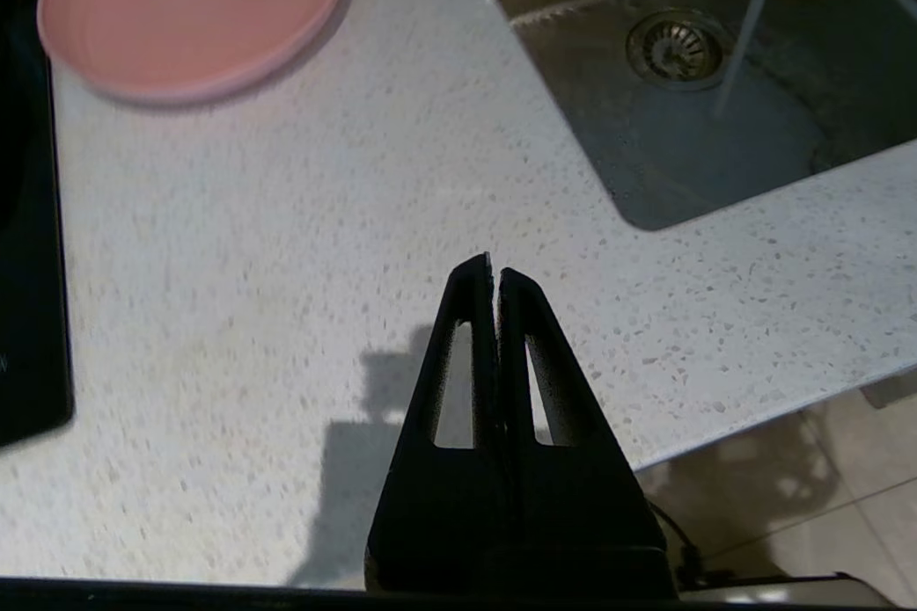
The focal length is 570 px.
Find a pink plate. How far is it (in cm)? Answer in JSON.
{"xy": [168, 40], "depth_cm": 36.7}
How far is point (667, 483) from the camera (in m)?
1.010
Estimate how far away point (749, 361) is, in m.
0.262
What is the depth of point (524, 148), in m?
0.317
